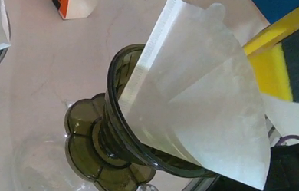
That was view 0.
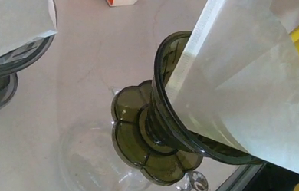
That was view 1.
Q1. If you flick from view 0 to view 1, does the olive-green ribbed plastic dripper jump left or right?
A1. Right

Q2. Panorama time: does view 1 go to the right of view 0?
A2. No

